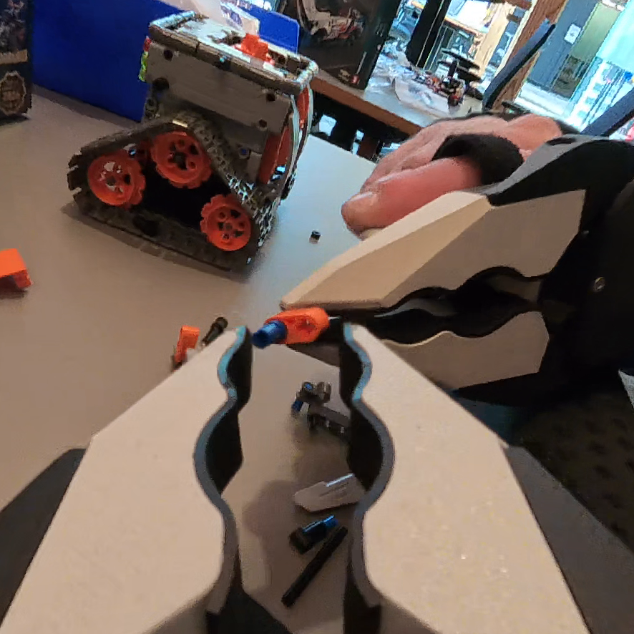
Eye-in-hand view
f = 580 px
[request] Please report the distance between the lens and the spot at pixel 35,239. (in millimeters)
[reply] 339mm
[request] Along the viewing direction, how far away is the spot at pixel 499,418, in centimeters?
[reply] 35.4cm
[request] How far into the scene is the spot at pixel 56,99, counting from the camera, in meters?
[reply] 0.535m
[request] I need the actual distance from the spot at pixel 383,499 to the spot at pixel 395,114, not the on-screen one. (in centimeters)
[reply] 169.8cm
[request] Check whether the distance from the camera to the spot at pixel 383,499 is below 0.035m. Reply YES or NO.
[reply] NO
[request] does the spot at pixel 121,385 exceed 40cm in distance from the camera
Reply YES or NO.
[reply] NO
